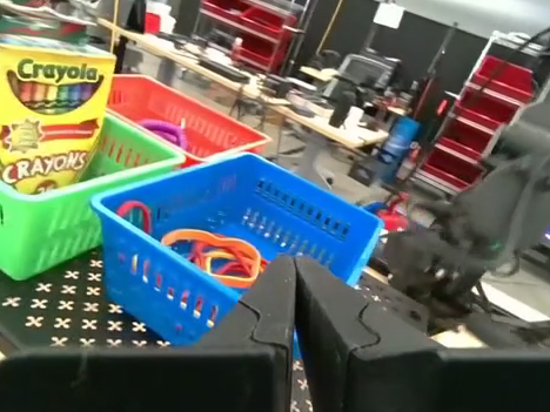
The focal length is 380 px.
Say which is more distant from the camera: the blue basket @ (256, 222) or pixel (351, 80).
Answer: Pixel (351, 80).
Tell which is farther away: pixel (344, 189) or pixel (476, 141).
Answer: Pixel (476, 141).
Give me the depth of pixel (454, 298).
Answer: 36cm.
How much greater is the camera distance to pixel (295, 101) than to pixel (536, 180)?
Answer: 170cm.
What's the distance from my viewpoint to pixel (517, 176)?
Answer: 32cm.
